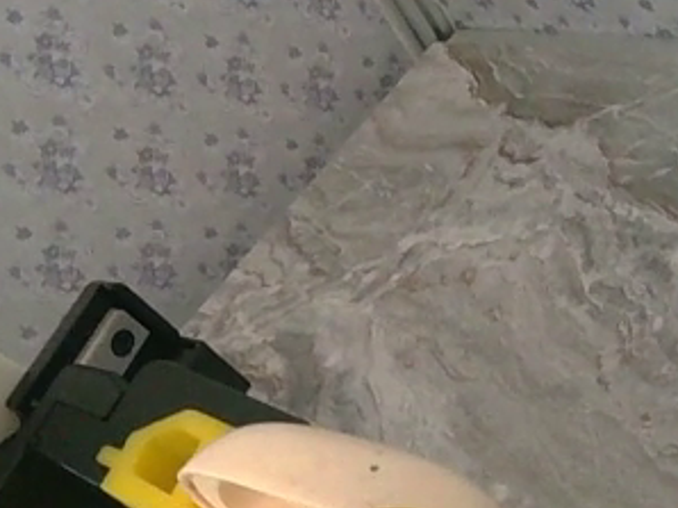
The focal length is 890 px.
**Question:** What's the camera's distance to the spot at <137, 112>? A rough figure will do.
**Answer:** approx. 75 centimetres

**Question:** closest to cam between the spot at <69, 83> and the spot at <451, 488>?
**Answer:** the spot at <451, 488>

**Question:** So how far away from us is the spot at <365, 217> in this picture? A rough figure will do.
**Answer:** approx. 72 centimetres

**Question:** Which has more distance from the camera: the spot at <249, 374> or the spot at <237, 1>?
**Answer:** the spot at <237, 1>

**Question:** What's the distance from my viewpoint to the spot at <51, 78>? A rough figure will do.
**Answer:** approx. 70 centimetres

